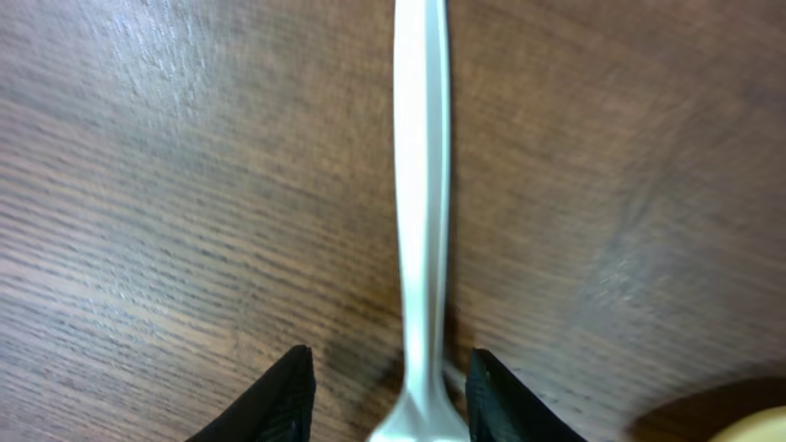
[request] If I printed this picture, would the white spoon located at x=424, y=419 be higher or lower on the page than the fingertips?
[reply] Lower.
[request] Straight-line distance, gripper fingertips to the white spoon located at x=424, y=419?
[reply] 0.8 inches.
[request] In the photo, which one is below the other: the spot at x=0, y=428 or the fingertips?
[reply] The spot at x=0, y=428.
